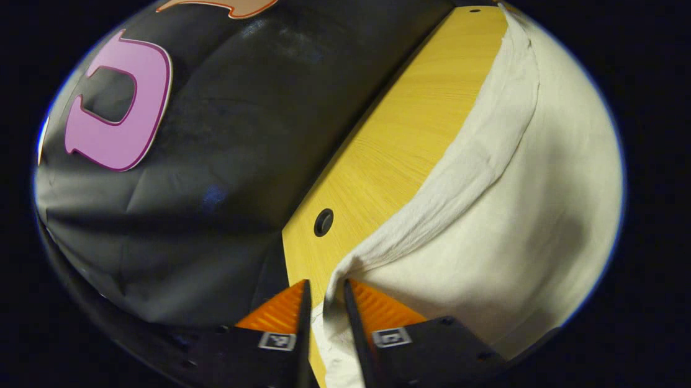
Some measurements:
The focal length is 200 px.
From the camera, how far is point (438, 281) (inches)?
Around 4.9 inches.
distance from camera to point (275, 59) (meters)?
I'd estimate 0.255 meters.
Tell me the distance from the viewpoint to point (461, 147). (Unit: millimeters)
Approximately 162 millimeters.
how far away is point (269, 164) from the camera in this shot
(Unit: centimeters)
37.0 centimeters or so.
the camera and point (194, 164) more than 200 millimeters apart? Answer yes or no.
Yes.
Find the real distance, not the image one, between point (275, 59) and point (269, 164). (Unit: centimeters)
About 23.5 centimeters.
